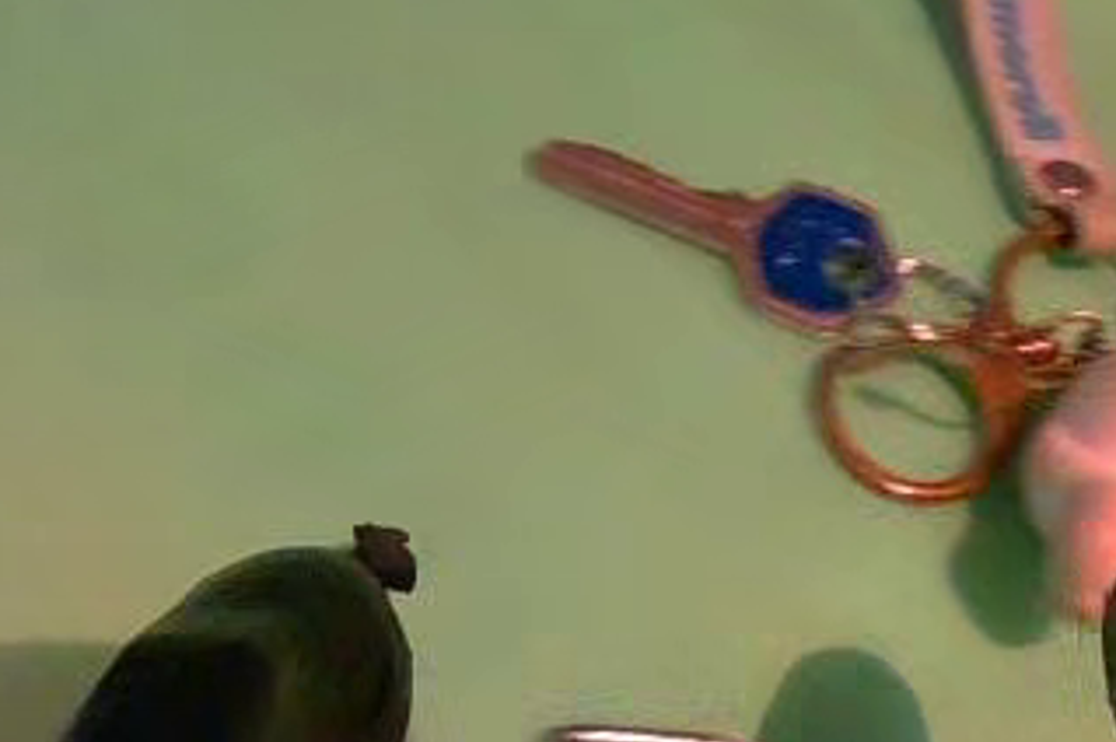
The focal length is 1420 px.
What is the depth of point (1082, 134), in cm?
21.0
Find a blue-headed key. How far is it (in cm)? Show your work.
Pixel: (809, 246)
Opposite edges: (578, 141), (887, 296)
Size in the image = √((887 - 578)² + (296 - 141)²) = 346 px
Physical size ≈ 4.7 cm
Depth = focal length · physical size / size in the image = 1420 · 4.7 / 346 = 19.3 cm
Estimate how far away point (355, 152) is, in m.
0.187
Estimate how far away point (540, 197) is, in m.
0.189
